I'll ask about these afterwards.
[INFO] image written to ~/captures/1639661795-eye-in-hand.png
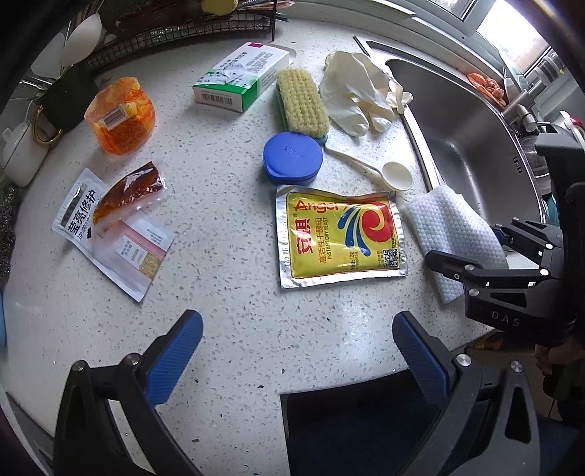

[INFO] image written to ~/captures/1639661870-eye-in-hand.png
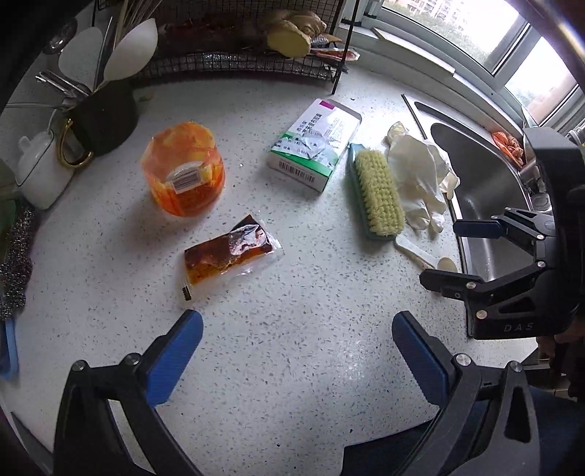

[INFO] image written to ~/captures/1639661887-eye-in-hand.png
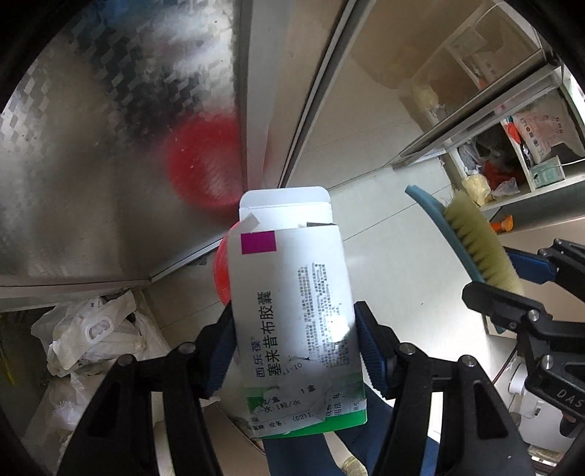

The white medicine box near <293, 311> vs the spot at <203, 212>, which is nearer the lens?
the white medicine box near <293, 311>
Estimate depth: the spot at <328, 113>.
18.2 centimetres
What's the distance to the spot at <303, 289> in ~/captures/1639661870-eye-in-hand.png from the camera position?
16.2 centimetres
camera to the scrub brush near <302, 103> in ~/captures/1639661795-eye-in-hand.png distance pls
14.8 centimetres
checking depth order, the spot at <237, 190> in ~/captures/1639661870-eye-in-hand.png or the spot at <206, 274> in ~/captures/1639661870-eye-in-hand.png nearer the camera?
the spot at <206, 274> in ~/captures/1639661870-eye-in-hand.png
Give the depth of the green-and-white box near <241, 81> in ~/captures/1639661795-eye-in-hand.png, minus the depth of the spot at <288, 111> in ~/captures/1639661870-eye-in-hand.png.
-7.4 centimetres
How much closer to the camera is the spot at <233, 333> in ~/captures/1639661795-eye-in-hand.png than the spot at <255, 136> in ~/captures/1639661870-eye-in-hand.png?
7.6 centimetres
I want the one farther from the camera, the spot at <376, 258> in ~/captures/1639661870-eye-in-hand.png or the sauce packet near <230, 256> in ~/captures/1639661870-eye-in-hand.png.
the spot at <376, 258> in ~/captures/1639661870-eye-in-hand.png
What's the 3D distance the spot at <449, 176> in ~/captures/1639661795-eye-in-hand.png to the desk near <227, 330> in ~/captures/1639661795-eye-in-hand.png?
54.4 centimetres
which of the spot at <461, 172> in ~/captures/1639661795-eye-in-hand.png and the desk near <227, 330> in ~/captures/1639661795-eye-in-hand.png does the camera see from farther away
the spot at <461, 172> in ~/captures/1639661795-eye-in-hand.png
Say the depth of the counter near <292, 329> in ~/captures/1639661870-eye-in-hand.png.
15.1 centimetres
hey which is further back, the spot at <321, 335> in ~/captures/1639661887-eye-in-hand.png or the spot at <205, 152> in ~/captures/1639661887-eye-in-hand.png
the spot at <205, 152> in ~/captures/1639661887-eye-in-hand.png
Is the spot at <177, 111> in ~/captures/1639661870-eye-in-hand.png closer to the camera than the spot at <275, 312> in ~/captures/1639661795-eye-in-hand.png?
no
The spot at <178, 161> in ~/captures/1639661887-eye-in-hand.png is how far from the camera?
14.0 centimetres
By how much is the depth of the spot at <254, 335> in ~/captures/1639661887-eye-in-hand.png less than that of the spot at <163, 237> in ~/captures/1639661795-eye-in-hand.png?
4.9 centimetres
